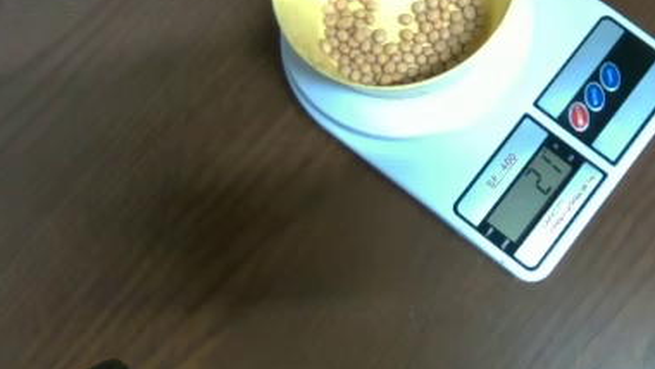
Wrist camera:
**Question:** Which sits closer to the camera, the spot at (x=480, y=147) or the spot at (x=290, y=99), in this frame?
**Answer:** spot at (x=480, y=147)

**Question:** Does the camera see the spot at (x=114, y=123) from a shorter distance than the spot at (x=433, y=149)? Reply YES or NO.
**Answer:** NO.

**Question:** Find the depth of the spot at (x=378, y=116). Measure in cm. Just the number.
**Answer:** 29

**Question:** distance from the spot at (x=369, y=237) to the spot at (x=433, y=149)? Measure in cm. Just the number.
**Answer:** 6

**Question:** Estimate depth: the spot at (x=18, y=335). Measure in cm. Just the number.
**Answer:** 36

